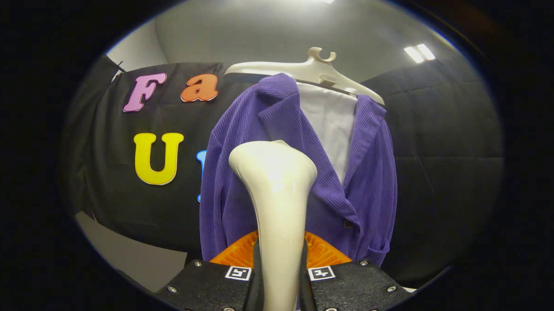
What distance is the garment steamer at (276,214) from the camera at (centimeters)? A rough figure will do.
11 cm
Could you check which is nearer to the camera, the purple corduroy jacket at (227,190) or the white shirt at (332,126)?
the purple corduroy jacket
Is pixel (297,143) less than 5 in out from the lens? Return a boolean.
false
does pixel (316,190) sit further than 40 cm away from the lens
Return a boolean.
false
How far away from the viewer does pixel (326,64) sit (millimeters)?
274 mm
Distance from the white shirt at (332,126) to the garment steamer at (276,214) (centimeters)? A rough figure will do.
19 cm
